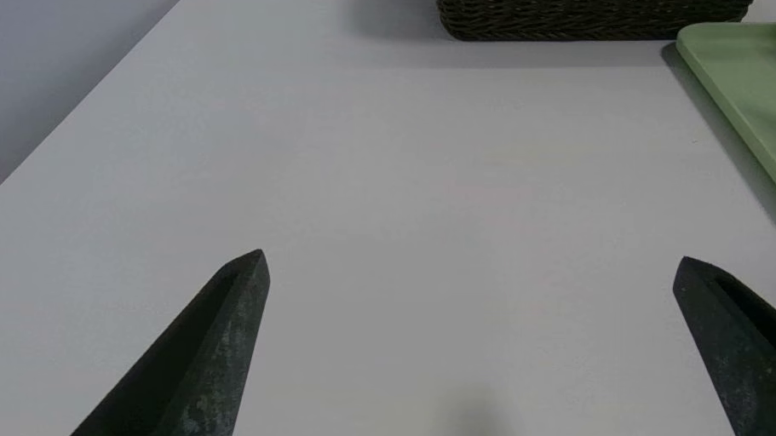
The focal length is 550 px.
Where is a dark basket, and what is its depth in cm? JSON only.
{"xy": [529, 8], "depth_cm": 41.0}
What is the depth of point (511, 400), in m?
0.204
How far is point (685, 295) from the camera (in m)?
0.121
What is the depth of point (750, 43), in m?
0.421
